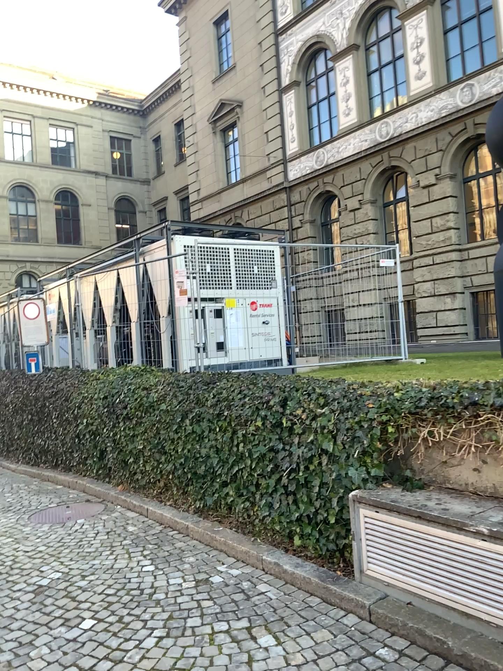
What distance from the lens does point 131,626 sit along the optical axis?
10.3 feet

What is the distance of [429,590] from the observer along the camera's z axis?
2918 millimetres

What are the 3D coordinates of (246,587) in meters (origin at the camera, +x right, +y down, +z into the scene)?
(-0.03, 1.61, 3.47)

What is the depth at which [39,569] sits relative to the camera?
13.1 feet

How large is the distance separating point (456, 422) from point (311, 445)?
1.04 m

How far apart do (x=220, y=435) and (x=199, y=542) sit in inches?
34.6

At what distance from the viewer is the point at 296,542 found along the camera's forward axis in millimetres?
3787

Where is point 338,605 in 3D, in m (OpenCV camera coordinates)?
(0.49, 1.56, 3.13)

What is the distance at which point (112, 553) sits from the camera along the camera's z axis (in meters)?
4.18

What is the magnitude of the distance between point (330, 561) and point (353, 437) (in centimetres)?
80

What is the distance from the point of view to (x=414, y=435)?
11.1ft

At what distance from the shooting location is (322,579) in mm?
3395

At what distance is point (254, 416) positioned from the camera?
4387mm

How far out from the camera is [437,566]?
2.87 metres

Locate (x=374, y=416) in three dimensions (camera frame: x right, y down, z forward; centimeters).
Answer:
(78, 55, 348)
